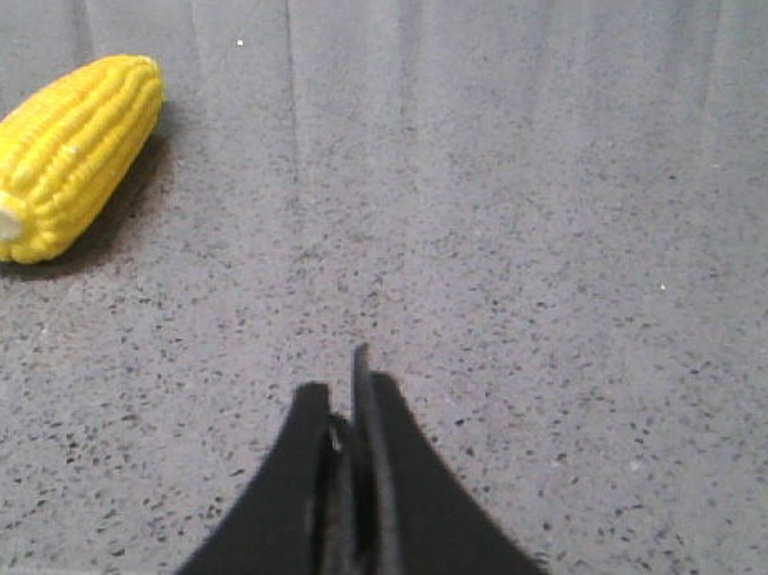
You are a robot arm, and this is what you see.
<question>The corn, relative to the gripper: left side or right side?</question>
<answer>I'd say left.</answer>
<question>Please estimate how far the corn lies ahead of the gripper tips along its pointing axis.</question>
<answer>7 inches more.</answer>
